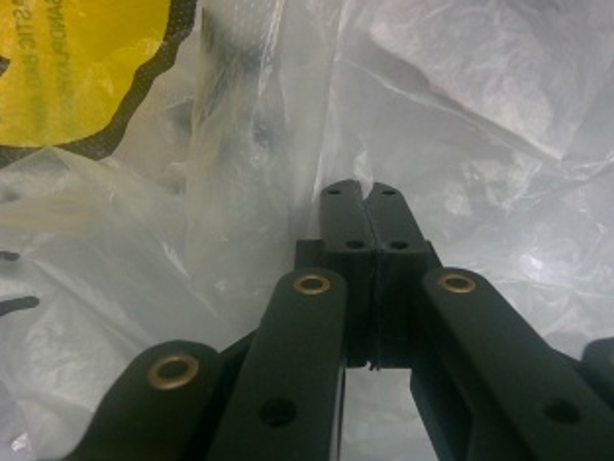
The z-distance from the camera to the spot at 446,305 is 3 inches.
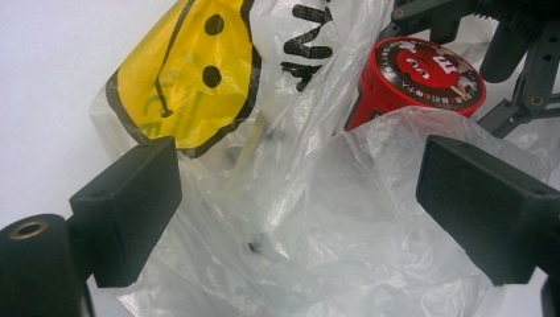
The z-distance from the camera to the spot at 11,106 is 8 inches.
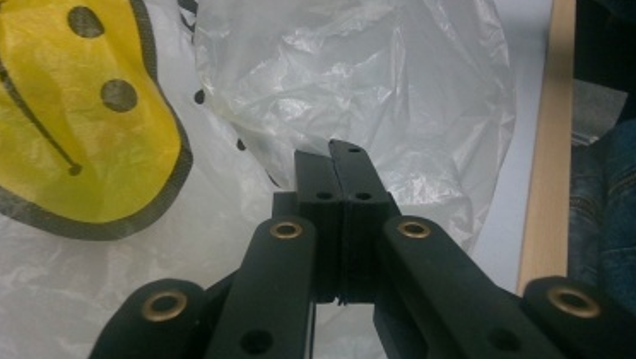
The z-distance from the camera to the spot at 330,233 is 3 inches.
